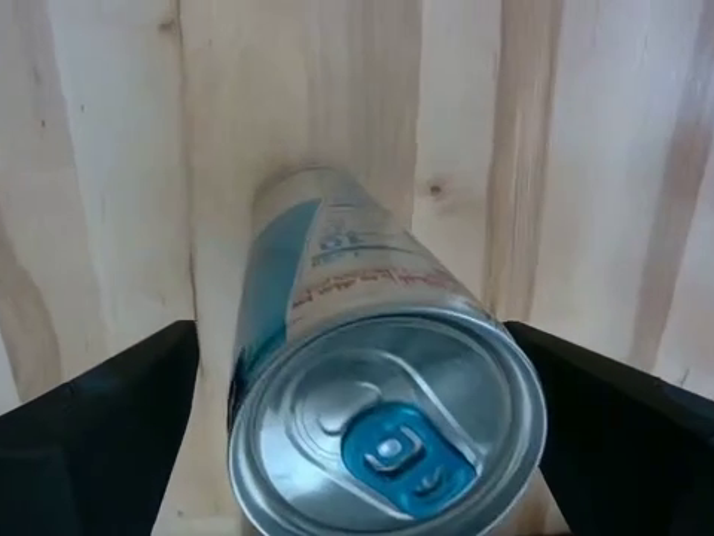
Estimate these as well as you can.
The nearer to the camera, of the slim silver-blue can at column 378, row 402 and the spot at pixel column 686, row 94, is the slim silver-blue can at column 378, row 402.
The spot at pixel column 54, row 54 sits 16.1 centimeters from the camera.
The camera sees the spot at pixel column 60, row 416 at a depth of 6.1 centimeters.
The spot at pixel column 461, row 454 lies at a distance from the slim silver-blue can at column 378, row 402 of about 1.8 centimeters.
Depth-wise, of the spot at pixel column 6, row 158 and the spot at pixel column 255, row 506, the nearer is the spot at pixel column 255, row 506.
The estimated distance from the spot at pixel column 264, row 142 to the spot at pixel column 60, row 416 is 14.2 centimeters.
From the lens, the spot at pixel column 461, row 454 is about 8.1 centimeters away.
The distance between the lens and the spot at pixel column 264, row 142 is 18.6 centimeters.
